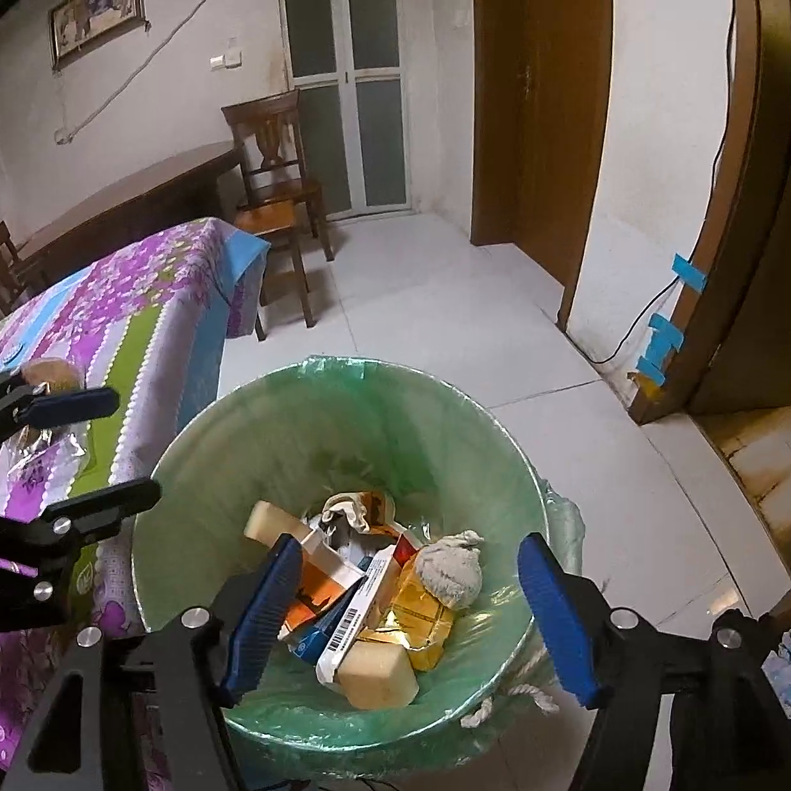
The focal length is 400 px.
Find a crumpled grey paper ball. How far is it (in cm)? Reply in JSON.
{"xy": [453, 571], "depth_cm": 24.3}
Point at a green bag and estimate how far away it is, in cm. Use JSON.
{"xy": [256, 436], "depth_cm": 27.9}
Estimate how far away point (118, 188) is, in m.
1.134
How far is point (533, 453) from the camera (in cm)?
108.8
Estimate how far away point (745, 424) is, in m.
1.108
